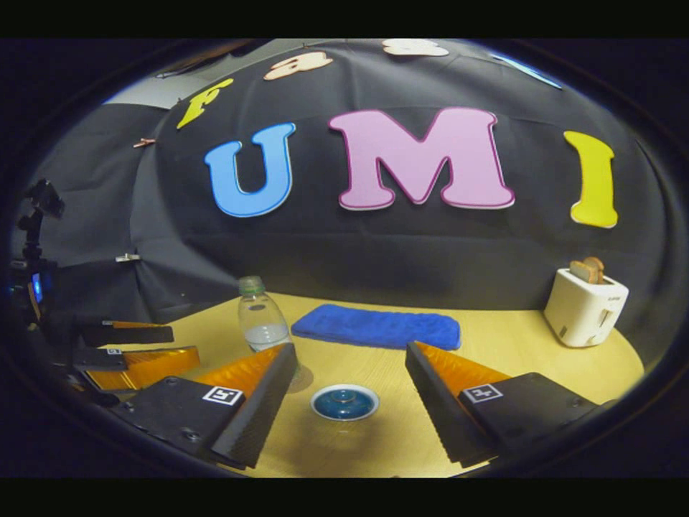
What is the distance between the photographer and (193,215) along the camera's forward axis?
75.1cm

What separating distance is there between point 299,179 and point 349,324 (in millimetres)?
440

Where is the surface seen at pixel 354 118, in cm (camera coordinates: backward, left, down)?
(-49.1, -2.4, -41.3)

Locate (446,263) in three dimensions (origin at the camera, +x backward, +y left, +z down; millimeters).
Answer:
(-511, -245, 14)

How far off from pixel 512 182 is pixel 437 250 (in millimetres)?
268

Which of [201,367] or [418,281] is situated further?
[418,281]

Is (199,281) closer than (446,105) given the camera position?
No

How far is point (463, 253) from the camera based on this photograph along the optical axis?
0.488 metres

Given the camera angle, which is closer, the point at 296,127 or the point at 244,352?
the point at 244,352

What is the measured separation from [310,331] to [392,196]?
1.302 feet

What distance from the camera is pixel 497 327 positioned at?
43.3 cm

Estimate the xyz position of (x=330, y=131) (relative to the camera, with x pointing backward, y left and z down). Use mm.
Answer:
(-520, 39, -379)

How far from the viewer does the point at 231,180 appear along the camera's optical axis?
63.9 centimetres

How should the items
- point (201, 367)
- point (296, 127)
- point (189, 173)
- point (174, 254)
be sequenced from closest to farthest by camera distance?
point (201, 367)
point (296, 127)
point (189, 173)
point (174, 254)

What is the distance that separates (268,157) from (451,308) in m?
0.703

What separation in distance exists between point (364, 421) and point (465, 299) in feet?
1.403

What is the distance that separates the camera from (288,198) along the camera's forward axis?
60.0 centimetres

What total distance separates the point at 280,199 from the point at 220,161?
0.320 m

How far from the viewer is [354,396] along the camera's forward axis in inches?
10.21

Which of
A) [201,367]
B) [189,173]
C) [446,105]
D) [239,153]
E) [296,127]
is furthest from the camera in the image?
[189,173]

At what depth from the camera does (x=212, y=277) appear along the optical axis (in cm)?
80.5

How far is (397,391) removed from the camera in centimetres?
29.8

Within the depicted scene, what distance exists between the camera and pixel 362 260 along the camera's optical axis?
0.590 meters
